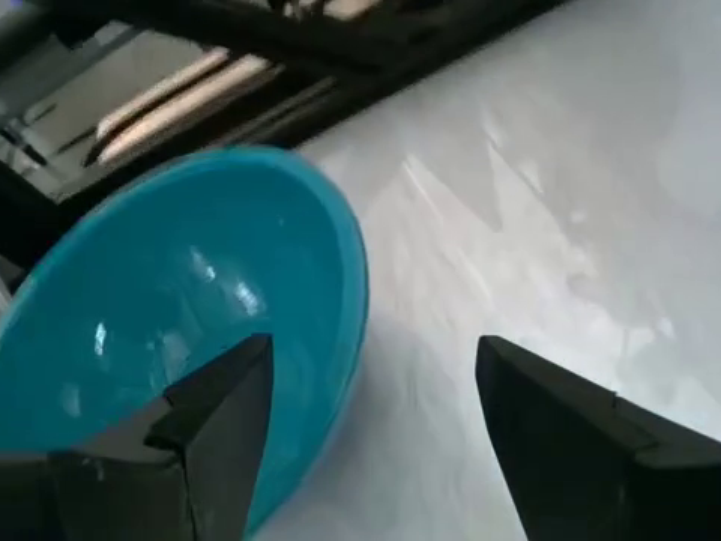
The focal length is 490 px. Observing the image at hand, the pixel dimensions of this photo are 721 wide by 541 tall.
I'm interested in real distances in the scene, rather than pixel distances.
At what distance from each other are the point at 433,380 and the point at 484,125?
139 mm

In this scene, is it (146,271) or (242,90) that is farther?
(242,90)

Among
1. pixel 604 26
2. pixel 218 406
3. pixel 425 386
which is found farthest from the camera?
pixel 604 26

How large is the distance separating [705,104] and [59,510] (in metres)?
0.261

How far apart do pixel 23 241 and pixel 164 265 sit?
0.143 m

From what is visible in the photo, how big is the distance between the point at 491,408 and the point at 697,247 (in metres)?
0.132

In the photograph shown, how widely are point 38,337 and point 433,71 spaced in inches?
9.75

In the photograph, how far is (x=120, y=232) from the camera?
205 millimetres

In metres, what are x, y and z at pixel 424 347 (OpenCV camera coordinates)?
(0.025, 0.031, 0.199)

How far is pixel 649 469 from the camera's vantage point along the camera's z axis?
0.058 metres

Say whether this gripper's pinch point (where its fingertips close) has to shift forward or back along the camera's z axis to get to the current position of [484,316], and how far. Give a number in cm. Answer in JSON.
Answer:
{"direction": "forward", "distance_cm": 8.7}

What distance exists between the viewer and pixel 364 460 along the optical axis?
0.181m

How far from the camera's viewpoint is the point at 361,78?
28.1cm

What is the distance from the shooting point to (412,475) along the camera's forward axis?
172mm

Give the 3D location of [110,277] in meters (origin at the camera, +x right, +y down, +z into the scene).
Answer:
(-0.111, 0.003, 0.208)

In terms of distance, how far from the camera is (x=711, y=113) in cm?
21.1

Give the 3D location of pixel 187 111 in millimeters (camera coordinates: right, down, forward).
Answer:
(-119, -109, 326)

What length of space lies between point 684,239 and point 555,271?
45mm

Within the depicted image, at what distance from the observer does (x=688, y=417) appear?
15.2 cm

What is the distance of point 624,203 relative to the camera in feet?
0.663

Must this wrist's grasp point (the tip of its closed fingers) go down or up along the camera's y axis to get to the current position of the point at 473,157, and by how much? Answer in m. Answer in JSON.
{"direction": "up", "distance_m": 0.075}

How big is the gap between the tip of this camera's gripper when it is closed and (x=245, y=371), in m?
0.036

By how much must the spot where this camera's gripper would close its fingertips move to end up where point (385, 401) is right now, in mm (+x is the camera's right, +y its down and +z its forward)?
(7, 32, 82)

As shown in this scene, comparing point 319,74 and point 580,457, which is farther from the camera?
point 319,74

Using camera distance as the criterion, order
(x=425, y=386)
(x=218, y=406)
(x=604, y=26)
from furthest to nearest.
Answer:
(x=604, y=26) > (x=425, y=386) > (x=218, y=406)

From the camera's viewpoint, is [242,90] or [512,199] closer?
[512,199]

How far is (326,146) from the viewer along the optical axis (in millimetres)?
295
